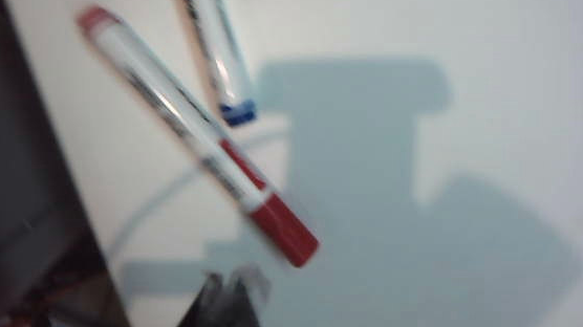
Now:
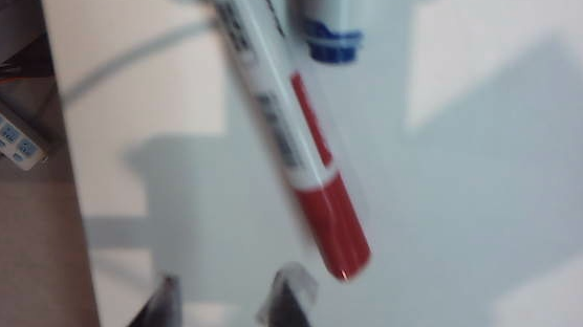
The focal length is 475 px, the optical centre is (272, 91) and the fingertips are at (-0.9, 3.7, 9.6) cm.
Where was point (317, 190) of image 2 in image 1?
[261, 207]
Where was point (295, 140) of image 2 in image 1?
[234, 180]
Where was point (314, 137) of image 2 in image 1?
[247, 175]
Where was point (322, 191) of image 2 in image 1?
[265, 206]
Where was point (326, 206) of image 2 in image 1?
[271, 215]
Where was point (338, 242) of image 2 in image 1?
[288, 238]
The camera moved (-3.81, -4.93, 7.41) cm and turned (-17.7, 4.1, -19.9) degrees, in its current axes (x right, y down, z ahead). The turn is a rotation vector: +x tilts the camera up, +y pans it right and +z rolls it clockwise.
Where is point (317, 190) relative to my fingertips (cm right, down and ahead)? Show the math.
Match in image 1: (261, 207)
Lens distortion: small
Without the rotation = (261, 207) rotated by (17.7, -4.1, 19.9) degrees = (215, 45)
Shift in y = 45 - 190 = -145 px
Pixels from centre = 45 - 91 = -46 px
Depth = (focal length * move down - pixels from centre * move ahead) / shift = (475 * (-4.93) - (-46) * 7.41) / (-145) = (-2341.75 - (-340.86)) / (-145) = -2000.89 / (-145) = 13.8 cm
Right of the camera = (x - centre x) * depth / focal length = (317 - 272) * 13.8 / 475 = 1.3 cm
Down from the camera = (y - centre y) * depth / focal length = (190 - 91) * 13.8 / 475 = 2.9 cm
Offset = (right, down, depth) - fingertips = (1.3, 2.9, 13.8) - (-0.9, 3.7, 9.6) = (2.2, -0.8, 4.2) cm
If I closed now, would that point be between the fingertips? no
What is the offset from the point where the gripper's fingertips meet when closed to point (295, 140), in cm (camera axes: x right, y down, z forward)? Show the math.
Match in image 1: (234, 180)
Lens distortion: small
Without the rotation = (234, 180) rotated by (17.7, -4.1, 19.9) degrees = (197, 11)
Shift in y = 11 - 140 = -129 px
Pixels from centre = 11 - 91 = -80 px
Depth = (focal length * move down - pixels from centre * move ahead) / shift = (475 * (-4.93) - (-80) * 7.41) / (-129) = (-2341.75 - (-592.8)) / (-129) = -1748.95 / (-129) = 13.6 cm
Right of the camera = (x - centre x) * depth / focal length = (295 - 272) * 13.6 / 475 = 0.7 cm
Down from the camera = (y - centre y) * depth / focal length = (140 - 91) * 13.6 / 475 = 1.4 cm
Offset = (right, down, depth) - fingertips = (0.7, 1.4, 13.6) - (-0.9, 3.7, 9.6) = (1.6, -2.3, 4.0) cm
If I closed now, would that point be between the fingertips? no
